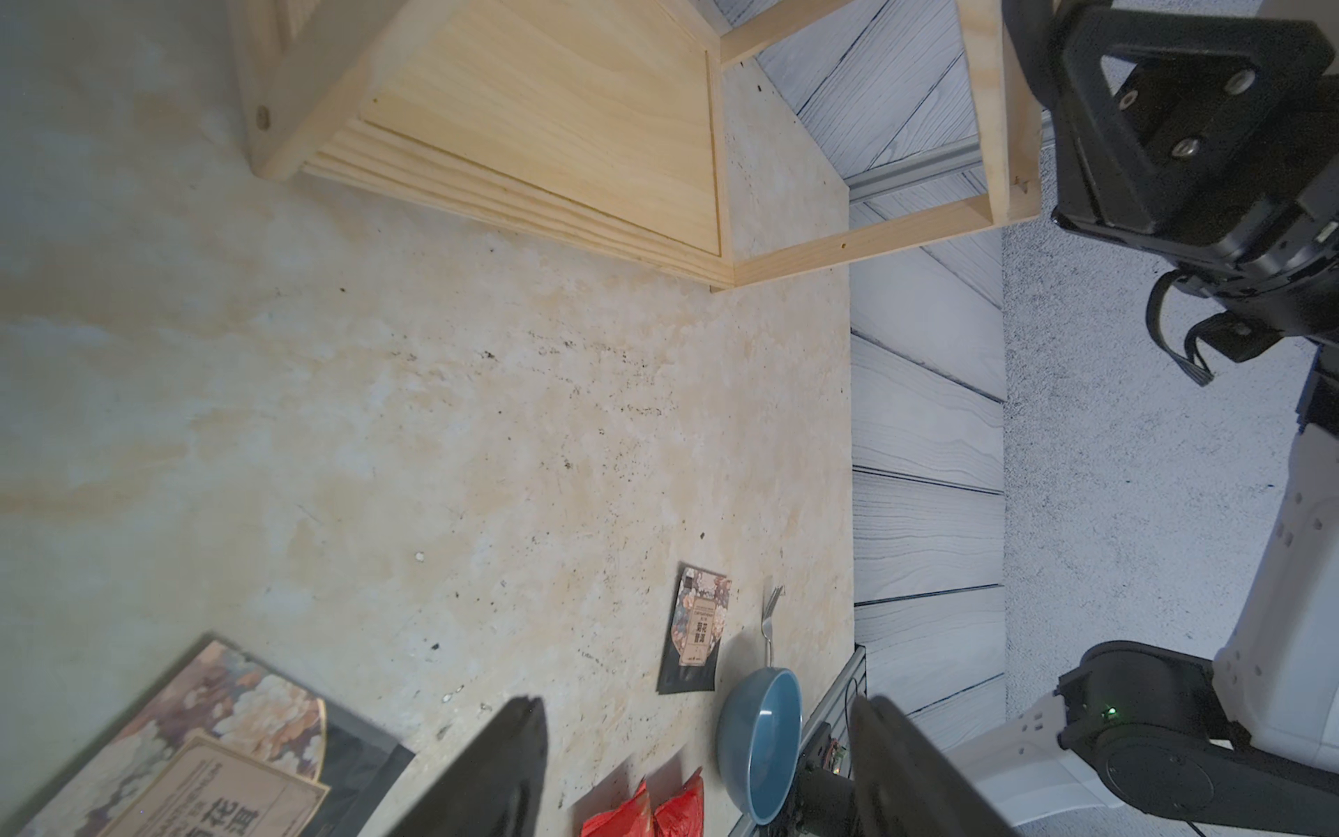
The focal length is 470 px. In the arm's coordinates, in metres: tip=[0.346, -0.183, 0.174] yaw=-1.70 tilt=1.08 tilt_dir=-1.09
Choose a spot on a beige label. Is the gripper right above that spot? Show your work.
Beige label: pixel (216, 794)
Spot straight below the gripper: (346, 598)
Error right in the image ≈ -0.035 m
Error up in the image ≈ -0.052 m
Image right, in the arm's axes = (cos(yaw), sin(yaw)) = (cos(-1.70), sin(-1.70)) = (-0.129, -0.992)
Image up, in the arm's axes = (-sin(yaw), cos(yaw)) = (0.992, -0.129)
Move = error right × image right + error up × image up = -0.035 × (-0.129, -0.992) + (-0.052) × (0.992, -0.129) = (-0.047, 0.041) m
Target = tip + move = (0.346, -0.183) + (-0.047, 0.041) = (0.299, -0.142) m
Distance to move = √((-0.047)² + 0.041²) = 0.062 m
Lined up (within 0.02 m)? 0.062 ≥ 0.02, so no
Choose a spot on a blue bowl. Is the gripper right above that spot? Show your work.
Blue bowl: pixel (769, 768)
Spot straight below the gripper: (346, 598)
Error right in the image ≈ 0.339 m
Error up in the image ≈ -0.212 m
Image right, in the arm's axes = (cos(yaw), sin(yaw)) = (cos(-1.70), sin(-1.70)) = (-0.129, -0.992)
Image up, in the arm's axes = (-sin(yaw), cos(yaw)) = (0.992, -0.129)
Move = error right × image right + error up × image up = 0.339 × (-0.129, -0.992) + (-0.212) × (0.992, -0.129) = (-0.254, -0.309) m
Target = tip + move = (0.346, -0.183) + (-0.254, -0.309) = (0.092, -0.492) m
Distance to move = √((-0.254)² + (-0.309)²) = 0.400 m
Lined up (within 0.02 m)? 0.400 ≥ 0.02, so no
